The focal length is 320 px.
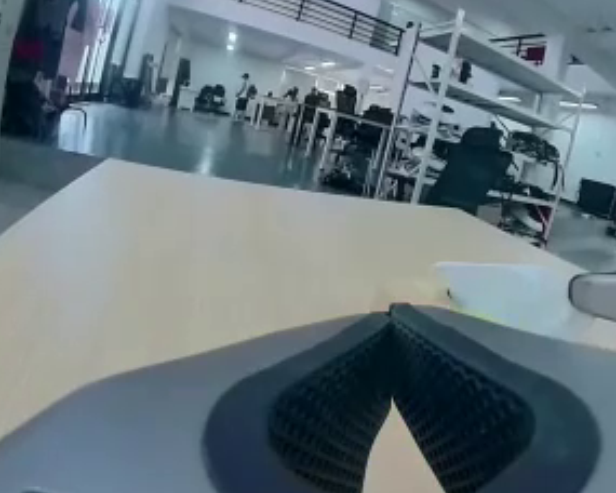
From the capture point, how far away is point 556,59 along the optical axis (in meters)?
2.532

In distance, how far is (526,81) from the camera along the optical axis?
8.053 feet

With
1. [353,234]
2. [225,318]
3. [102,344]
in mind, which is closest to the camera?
[102,344]

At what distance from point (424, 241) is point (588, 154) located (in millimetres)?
5907

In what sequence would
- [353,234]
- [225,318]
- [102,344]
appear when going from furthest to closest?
[353,234] → [225,318] → [102,344]

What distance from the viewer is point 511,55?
6.411 ft

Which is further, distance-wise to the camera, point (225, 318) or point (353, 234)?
point (353, 234)

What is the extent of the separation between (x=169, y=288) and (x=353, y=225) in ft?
1.328

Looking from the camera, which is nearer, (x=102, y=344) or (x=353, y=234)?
(x=102, y=344)

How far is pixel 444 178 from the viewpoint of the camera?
6.367ft

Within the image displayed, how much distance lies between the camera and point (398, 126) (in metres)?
2.486

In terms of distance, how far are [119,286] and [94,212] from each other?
0.183 metres

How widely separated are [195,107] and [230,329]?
16.738 feet

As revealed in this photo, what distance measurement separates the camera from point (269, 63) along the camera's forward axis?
451.1 centimetres

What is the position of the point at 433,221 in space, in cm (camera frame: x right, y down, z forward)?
(32.2, -5.6, 80.6)

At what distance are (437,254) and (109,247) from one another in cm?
52.3

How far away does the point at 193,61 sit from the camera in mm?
4346

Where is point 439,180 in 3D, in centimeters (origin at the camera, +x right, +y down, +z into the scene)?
(84.8, -40.6, 196.4)

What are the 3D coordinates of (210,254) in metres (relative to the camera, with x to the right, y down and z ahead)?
(-0.124, 0.012, 0.432)

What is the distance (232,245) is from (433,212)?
625 millimetres

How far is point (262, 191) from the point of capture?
0.737m

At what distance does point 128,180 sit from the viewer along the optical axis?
1.938 feet
